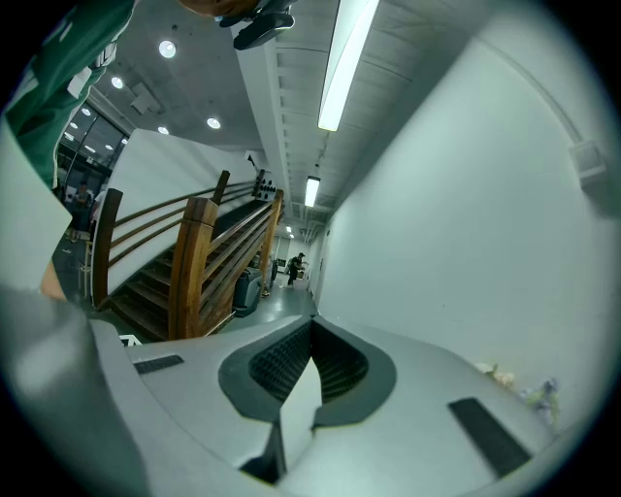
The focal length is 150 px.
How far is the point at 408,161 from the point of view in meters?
0.77

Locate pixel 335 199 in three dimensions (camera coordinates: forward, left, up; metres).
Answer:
(3.334, -0.555, 1.091)

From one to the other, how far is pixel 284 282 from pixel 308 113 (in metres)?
3.99

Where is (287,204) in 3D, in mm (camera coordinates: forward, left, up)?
(3737, 634, 1090)

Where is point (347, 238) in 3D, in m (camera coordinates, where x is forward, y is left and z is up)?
(1.906, -0.480, 0.098)

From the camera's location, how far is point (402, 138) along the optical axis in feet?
2.80

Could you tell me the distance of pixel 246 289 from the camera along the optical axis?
78.08 inches

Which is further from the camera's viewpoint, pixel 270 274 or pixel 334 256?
pixel 270 274

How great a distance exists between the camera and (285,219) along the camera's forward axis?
4238 mm

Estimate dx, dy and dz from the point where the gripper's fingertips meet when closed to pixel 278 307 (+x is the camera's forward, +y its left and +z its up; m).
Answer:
(2.657, 0.651, -1.185)

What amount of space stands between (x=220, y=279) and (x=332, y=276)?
5.319 ft

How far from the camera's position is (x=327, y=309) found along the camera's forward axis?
7.028 ft

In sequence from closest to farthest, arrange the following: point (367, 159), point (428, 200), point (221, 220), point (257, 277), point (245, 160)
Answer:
point (428, 200) < point (367, 159) < point (257, 277) < point (221, 220) < point (245, 160)

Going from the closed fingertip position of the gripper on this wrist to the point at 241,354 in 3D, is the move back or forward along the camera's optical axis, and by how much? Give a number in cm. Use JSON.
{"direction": "back", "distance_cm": 5.7}

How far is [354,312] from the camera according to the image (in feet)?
3.93

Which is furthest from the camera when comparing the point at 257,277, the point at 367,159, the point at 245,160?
the point at 245,160

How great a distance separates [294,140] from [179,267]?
1.96 m

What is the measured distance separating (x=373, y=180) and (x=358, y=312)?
127.5 cm

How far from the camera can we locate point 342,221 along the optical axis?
243.1 cm

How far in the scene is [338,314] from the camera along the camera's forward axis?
1596mm

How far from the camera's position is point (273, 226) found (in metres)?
2.88

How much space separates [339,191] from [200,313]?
3025mm

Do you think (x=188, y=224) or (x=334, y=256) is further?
(x=334, y=256)

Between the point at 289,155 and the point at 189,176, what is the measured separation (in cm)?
179.5

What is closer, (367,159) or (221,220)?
(367,159)

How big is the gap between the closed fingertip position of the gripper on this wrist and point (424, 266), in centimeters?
69.5

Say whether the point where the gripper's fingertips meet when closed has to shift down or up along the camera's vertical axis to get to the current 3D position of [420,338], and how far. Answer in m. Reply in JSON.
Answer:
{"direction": "down", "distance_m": 0.337}
